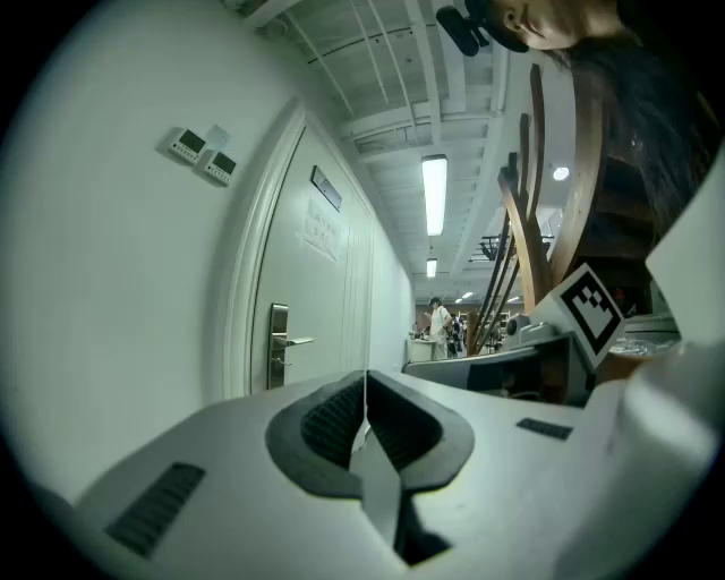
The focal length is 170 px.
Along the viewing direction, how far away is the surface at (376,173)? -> Approx. 155 centimeters.
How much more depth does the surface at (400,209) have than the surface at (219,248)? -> Approx. 173 centimeters.
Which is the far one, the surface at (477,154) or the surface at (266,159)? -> The surface at (477,154).
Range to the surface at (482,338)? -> Approx. 209 centimeters.
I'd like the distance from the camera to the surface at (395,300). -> Approx. 241 centimeters.
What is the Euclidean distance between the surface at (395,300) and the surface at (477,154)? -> Approx. 196 centimeters.
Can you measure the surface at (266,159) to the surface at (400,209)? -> Approx. 193 centimeters.
